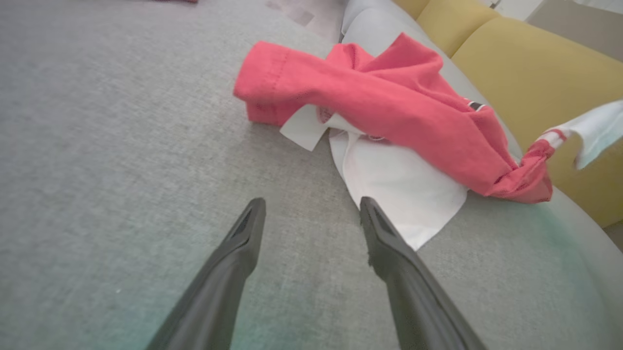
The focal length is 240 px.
Estimate the real-world distance between pixel (80, 215) and pixel (258, 182). Approximately 3.0 inches
I'm trying to tell which is farther from the camera, pixel (131, 303) or pixel (555, 304). Pixel (555, 304)
Which of the two, pixel (80, 215) or pixel (258, 182), is further from the camera? Pixel (258, 182)
How much distance separates the camera from pixel (60, 103)? Approximately 4.2 inches
Let me know the depth of pixel (486, 200). Approximately 9.0 inches
the depth at pixel (470, 251)? Approximately 6.9 inches
Calculate the distance from pixel (486, 200) to pixel (131, 303). Approximately 10.9 inches
